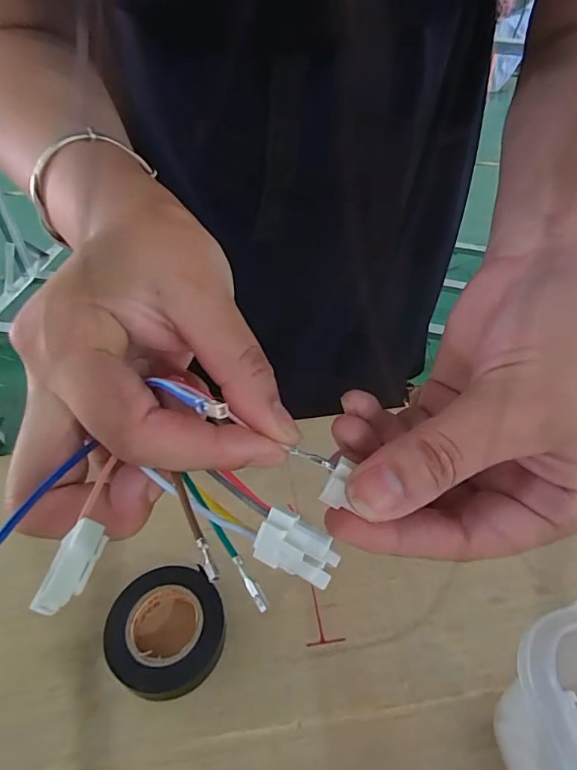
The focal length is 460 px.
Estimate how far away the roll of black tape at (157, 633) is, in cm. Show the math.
Opposite edges: (165, 566), (165, 701)
Physical size ≈ 6.8 cm
Size in pixels = 701 − 566 = 135 px
Distance from the camera = focal length × physical size ÷ size in pixels = 460 × 6.8 ÷ 135 = 23.2 cm
